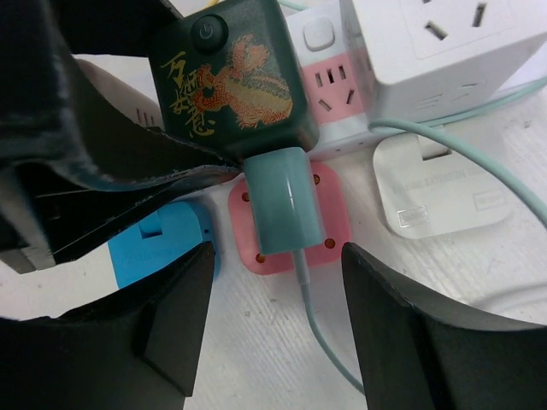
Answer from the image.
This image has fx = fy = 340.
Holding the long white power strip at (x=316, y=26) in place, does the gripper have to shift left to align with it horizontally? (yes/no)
No.
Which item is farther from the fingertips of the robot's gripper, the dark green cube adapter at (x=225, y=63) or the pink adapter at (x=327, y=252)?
The dark green cube adapter.
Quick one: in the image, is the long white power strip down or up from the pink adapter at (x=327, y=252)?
Up.
